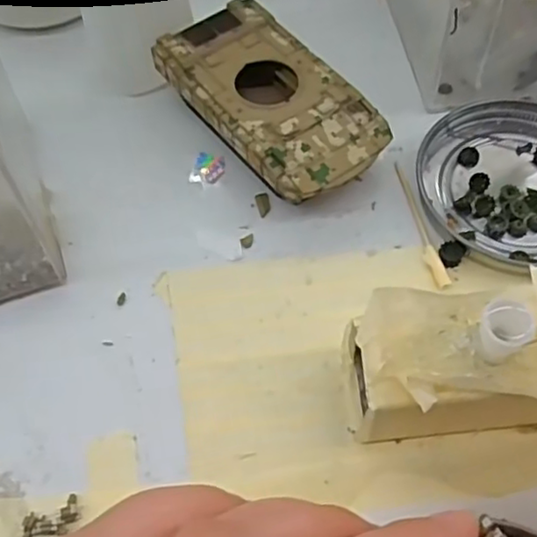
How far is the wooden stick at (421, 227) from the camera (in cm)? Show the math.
Endpoints: (394, 165), (446, 287)
Physical size ≈ 5.0 cm
Size in pixels = √((446 − 394)² + (287 − 165)²) = 133 px
Focal length ≈ 670 px
Distance from the camera = focal length × physical size ÷ size in pixels = 670 × 5.0 ÷ 133 = 25.2 cm
